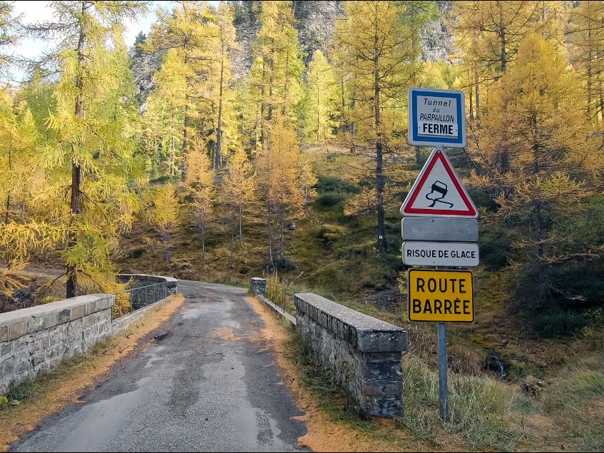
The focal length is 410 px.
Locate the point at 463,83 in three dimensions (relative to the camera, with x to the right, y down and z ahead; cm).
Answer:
(953, -849, 2486)

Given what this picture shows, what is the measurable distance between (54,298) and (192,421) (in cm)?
949

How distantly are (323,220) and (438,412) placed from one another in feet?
91.9

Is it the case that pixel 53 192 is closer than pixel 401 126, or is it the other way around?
pixel 53 192

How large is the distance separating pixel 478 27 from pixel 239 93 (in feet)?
104

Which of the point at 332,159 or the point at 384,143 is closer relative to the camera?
the point at 384,143

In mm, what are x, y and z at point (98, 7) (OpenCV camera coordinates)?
(-5451, -5866, 10572)

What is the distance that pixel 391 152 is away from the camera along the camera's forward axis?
22511mm

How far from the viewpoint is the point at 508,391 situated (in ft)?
20.0

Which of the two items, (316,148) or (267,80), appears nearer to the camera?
(267,80)

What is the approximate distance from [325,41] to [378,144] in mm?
61673

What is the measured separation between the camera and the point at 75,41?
35.1ft

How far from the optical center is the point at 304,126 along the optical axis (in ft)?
169

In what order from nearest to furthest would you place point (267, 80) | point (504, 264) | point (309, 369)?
point (309, 369), point (504, 264), point (267, 80)

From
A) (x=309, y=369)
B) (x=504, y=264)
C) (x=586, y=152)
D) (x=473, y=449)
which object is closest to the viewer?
(x=473, y=449)

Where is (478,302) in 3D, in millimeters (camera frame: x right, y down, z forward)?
(7328, 3179, 17456)

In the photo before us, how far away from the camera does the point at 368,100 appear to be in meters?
21.9

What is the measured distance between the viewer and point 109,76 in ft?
35.4

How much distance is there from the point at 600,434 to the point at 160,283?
1576 cm

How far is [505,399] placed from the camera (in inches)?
213

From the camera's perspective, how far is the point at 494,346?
45.6 ft

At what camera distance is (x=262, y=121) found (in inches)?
1584

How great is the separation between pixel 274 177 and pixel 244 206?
617 centimetres
